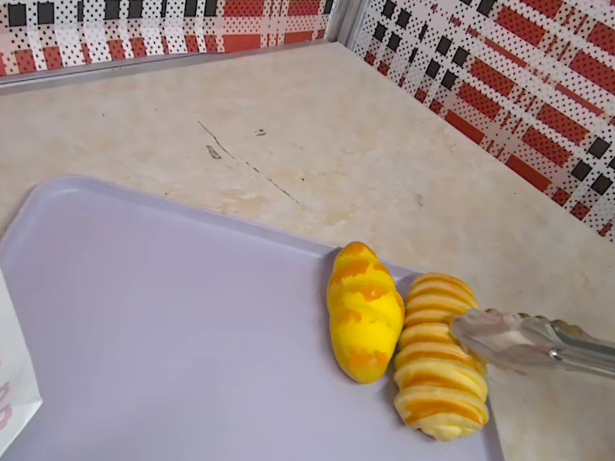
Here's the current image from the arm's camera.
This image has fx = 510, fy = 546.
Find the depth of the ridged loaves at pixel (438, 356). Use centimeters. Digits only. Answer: 37.3
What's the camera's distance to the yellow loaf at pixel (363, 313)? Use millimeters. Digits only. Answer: 386
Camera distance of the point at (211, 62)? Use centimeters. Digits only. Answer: 67.9
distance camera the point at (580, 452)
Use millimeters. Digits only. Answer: 405
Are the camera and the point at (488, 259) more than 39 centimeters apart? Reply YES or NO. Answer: YES.
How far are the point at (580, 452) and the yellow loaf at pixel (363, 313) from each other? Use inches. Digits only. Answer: 8.1
